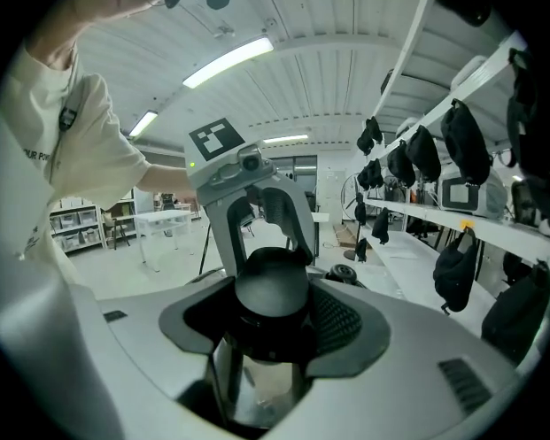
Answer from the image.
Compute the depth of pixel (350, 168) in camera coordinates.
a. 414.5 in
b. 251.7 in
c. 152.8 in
c
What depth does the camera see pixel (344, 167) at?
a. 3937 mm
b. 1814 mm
a
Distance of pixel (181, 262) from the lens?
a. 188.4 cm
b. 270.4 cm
a
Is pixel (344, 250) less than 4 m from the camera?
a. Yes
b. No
a
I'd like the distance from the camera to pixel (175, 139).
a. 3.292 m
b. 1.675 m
a
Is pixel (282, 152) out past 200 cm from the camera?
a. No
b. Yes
b
